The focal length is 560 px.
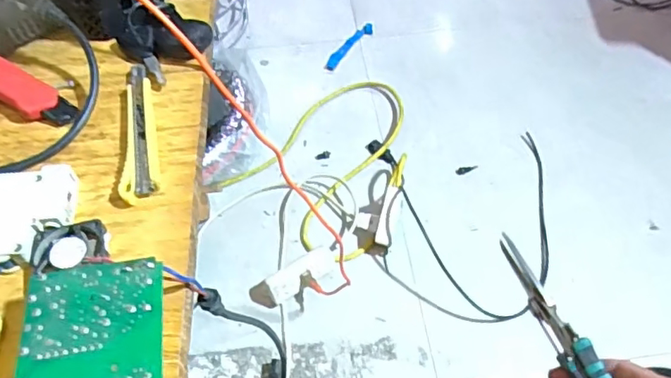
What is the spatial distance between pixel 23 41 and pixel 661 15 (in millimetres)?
1296

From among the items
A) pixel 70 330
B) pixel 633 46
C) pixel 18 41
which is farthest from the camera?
pixel 633 46

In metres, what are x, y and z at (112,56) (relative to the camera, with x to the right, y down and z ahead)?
(-0.177, -0.105, 0.445)

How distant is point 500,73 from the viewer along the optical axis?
117.0 centimetres

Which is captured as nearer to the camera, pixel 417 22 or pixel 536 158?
pixel 536 158

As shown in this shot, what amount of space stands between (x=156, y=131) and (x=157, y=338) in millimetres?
165

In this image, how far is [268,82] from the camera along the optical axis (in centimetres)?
119.9

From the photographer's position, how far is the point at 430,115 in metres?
1.113

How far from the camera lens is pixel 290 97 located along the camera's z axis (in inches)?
46.04

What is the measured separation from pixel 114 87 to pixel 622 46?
1148mm

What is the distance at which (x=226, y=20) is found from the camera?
128.2 cm

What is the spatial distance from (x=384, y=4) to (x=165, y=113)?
3.339ft

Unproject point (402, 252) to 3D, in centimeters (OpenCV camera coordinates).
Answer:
(11.2, 10.6, 94.6)

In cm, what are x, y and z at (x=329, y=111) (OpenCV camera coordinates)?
(-1.2, -15.8, 114.1)

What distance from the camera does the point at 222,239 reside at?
3.114 ft

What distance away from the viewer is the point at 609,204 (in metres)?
0.980

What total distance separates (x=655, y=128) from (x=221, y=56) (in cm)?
87.4

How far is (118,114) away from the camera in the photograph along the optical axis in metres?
0.411

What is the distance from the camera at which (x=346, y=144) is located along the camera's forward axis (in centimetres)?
108.5

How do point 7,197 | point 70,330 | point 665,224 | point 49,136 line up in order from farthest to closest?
point 665,224
point 49,136
point 7,197
point 70,330

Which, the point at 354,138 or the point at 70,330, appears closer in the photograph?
the point at 70,330

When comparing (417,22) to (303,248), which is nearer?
(303,248)

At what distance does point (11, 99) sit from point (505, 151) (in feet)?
2.795
